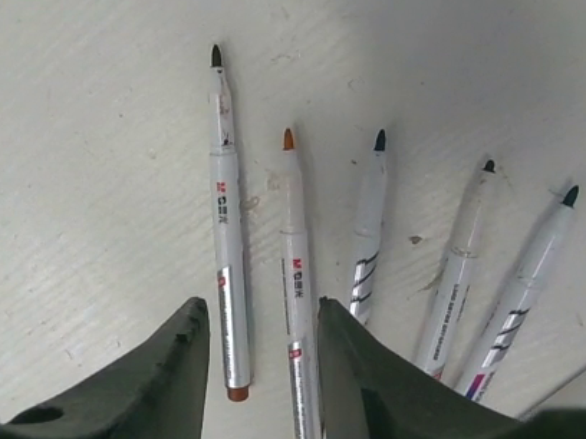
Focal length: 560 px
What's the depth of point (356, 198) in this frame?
About 201 mm from the camera.
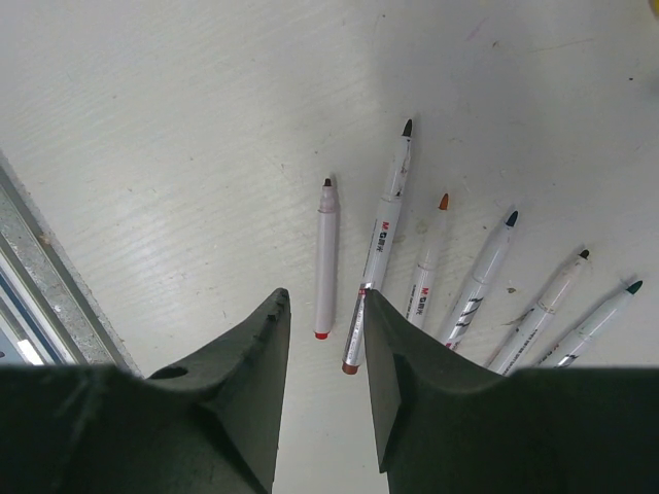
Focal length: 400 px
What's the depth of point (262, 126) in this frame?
About 188 mm from the camera.
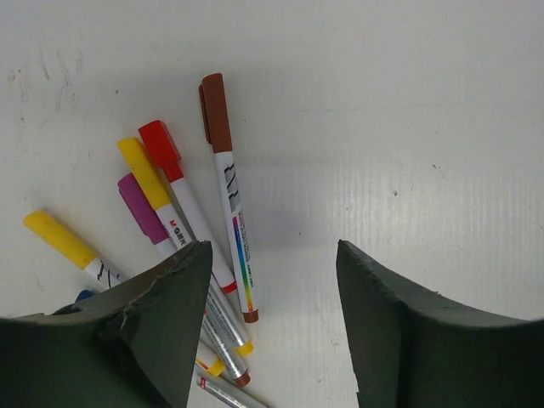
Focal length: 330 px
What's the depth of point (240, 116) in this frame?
About 190 mm from the camera.
